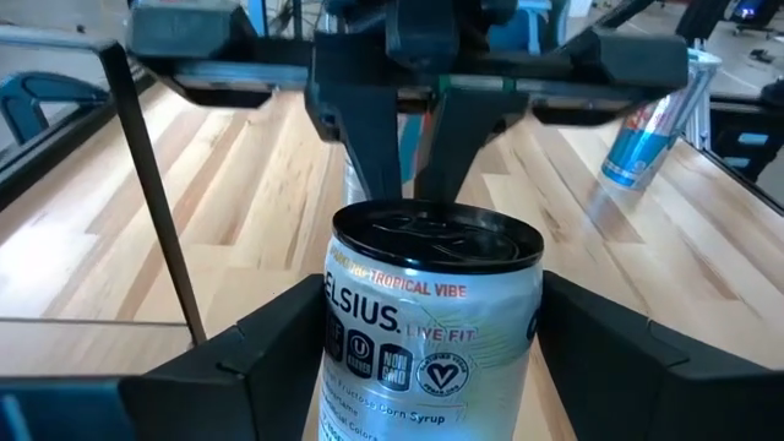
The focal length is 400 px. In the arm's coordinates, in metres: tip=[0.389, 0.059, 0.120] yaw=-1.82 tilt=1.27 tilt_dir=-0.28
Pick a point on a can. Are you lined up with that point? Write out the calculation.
Can: pixel (434, 267)
Going straight down, the gripper lands at: (431, 293)
Error right in the picture ≈ -0.005 m
Error up in the picture ≈ -0.019 m, after correcting for the viewing angle (in raw pixels, the point is above the landing spot)
Picture right, in the arm's axes = (cos(yaw), sin(yaw)) = (cos(-1.82), sin(-1.82)) = (-0.247, -0.969)
Picture up, in the arm's axes = (-sin(yaw), cos(yaw)) = (0.969, -0.247)
Move = error right · picture right + error up · picture up = -0.005 · (-0.247, -0.969) + (-0.019) · (0.969, -0.247) = (-0.017, 0.010) m
New position = tip + move = (0.389, 0.059) + (-0.017, 0.010) = (0.372, 0.069) m
Length of the move = √((-0.017)² + 0.010²) = 0.01972 m
Lined up (within 0.02 m)? 0.01972 < 0.02, so yes
